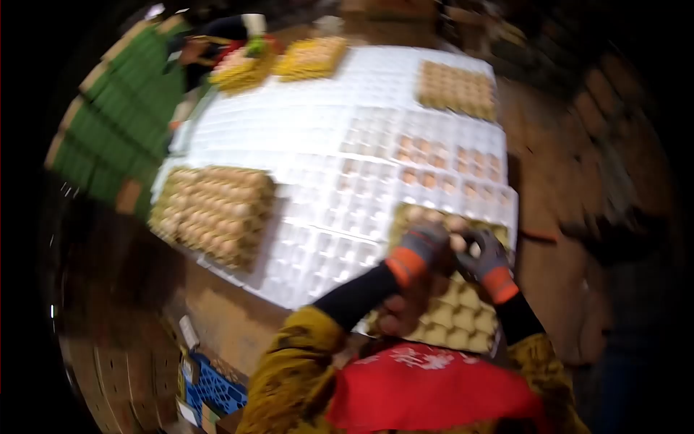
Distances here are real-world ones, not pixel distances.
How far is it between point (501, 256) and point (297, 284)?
51.0 centimetres

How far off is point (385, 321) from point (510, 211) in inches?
18.73

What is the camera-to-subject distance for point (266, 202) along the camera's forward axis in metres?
0.60

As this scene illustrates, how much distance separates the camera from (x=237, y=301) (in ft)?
4.95

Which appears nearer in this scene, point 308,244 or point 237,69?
point 308,244

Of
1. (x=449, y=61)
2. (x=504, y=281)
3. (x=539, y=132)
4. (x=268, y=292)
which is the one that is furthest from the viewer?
(x=539, y=132)

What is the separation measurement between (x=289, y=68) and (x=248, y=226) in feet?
2.71

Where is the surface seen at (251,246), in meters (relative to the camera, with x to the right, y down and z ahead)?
(-0.334, 0.067, 0.567)

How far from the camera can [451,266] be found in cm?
45.3

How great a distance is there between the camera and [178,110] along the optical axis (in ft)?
2.83

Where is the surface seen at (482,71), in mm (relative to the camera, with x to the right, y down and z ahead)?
(505, -674, 729)

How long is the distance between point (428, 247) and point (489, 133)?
55.2 cm

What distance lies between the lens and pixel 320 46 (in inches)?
32.51

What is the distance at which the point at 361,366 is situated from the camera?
0.829 feet

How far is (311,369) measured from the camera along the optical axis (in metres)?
0.23

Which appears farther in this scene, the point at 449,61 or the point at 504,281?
the point at 449,61

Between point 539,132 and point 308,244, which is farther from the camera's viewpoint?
point 539,132

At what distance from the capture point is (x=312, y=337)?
0.28m

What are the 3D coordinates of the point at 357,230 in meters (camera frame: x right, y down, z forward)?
(-0.034, 0.020, 0.609)

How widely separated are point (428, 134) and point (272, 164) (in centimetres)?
54.5

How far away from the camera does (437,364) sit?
26.5 cm

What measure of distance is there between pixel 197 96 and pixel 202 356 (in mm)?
2230

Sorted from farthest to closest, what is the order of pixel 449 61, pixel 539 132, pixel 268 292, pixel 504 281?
1. pixel 539 132
2. pixel 449 61
3. pixel 268 292
4. pixel 504 281
